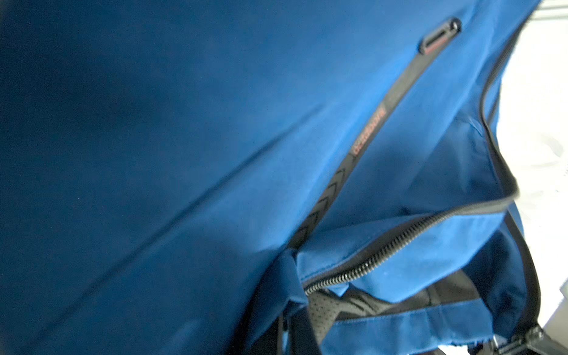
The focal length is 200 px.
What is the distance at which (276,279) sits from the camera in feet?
0.297

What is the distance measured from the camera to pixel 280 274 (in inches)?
3.62

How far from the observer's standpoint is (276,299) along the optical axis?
80mm

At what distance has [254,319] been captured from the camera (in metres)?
0.075

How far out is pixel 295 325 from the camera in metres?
0.067

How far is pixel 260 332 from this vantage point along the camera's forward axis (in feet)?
0.215
